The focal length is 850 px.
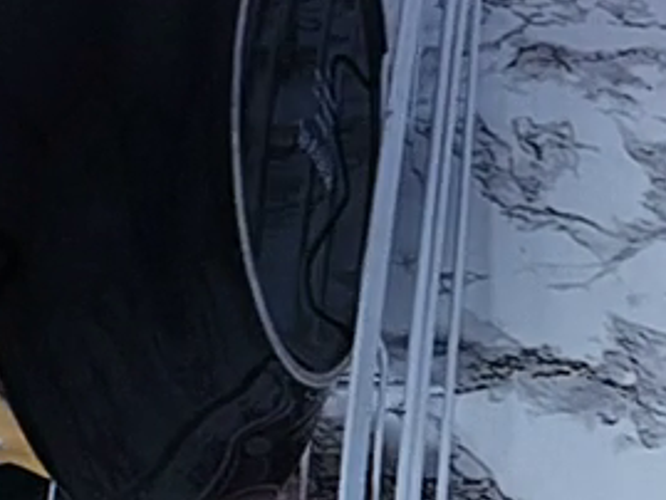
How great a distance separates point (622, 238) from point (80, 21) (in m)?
0.215

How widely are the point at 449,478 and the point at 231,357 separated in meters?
0.147

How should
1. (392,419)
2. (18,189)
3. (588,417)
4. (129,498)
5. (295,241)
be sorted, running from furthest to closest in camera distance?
(392,419) → (588,417) → (295,241) → (129,498) → (18,189)

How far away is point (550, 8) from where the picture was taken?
0.330 meters

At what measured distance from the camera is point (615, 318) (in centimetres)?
28.2

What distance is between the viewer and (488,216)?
315 millimetres

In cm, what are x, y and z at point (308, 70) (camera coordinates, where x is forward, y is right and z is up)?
(19.0, -0.6, 4.0)

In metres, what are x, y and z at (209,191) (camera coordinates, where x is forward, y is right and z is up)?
(0.156, -0.023, 0.011)

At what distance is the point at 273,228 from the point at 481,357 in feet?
0.480

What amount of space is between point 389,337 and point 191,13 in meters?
0.189

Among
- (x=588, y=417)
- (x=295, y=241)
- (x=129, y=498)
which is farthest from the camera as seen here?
(x=588, y=417)

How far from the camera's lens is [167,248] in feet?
0.497

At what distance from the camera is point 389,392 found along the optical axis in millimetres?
311

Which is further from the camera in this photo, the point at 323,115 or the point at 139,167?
the point at 323,115

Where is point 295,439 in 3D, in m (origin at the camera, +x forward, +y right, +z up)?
(0.218, -0.010, -0.049)

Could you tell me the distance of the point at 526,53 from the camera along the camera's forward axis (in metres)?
0.329

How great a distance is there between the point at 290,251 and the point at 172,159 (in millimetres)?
44

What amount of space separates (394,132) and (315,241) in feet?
0.125

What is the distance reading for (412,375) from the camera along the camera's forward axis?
27.7 centimetres

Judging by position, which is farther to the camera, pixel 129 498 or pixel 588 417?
pixel 588 417

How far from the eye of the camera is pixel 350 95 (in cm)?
21.0

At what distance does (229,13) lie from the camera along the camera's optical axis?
6.18 inches

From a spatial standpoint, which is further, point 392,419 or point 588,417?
point 392,419
